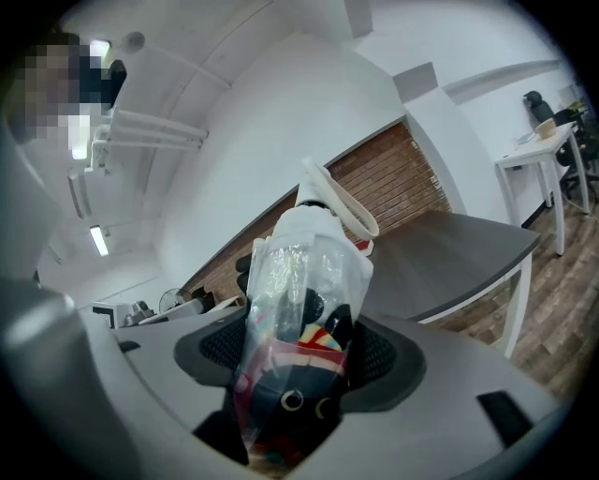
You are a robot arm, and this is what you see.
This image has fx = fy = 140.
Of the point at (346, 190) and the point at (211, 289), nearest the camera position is the point at (346, 190).
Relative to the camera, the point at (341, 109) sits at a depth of 0.9 m.
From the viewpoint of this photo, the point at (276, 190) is 1.2 m away.
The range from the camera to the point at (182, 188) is 1.9 m.
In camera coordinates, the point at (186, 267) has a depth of 2.4 m.
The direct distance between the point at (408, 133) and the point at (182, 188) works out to 3.0 m.
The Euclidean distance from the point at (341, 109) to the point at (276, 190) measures 0.9 m.
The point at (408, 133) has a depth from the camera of 0.8 m.
